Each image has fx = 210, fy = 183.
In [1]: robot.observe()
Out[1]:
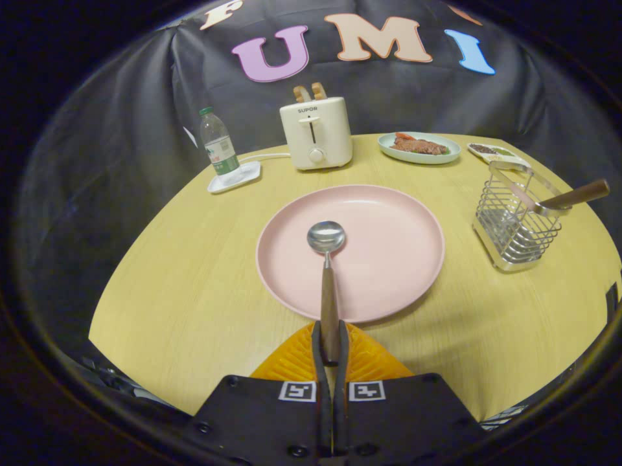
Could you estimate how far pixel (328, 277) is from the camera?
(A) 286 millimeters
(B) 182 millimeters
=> (B) 182 millimeters
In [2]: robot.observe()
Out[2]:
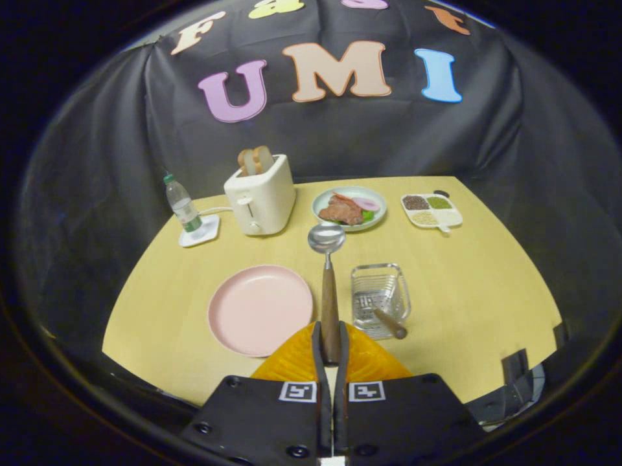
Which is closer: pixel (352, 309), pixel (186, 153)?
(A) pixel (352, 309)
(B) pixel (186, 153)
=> (A) pixel (352, 309)
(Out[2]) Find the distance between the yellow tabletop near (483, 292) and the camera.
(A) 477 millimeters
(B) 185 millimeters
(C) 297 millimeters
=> (C) 297 millimeters
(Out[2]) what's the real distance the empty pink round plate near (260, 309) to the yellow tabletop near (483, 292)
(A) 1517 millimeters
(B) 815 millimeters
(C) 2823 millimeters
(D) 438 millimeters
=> (D) 438 millimeters
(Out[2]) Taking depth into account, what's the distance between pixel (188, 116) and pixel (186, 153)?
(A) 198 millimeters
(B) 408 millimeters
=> (A) 198 millimeters
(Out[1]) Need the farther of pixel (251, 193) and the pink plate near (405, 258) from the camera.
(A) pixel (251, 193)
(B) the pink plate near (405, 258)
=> (A) pixel (251, 193)
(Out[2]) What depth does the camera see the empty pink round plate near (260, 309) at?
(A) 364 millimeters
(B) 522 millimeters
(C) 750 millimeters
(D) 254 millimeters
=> (A) 364 millimeters
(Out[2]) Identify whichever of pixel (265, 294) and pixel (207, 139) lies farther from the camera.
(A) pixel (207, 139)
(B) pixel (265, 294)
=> (A) pixel (207, 139)
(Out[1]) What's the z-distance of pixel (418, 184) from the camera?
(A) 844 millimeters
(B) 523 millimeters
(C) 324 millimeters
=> (C) 324 millimeters
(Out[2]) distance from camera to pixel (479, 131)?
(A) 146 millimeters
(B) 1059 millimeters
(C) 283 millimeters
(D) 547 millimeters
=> (D) 547 millimeters
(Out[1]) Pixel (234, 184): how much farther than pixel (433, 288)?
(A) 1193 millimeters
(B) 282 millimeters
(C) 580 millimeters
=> (B) 282 millimeters
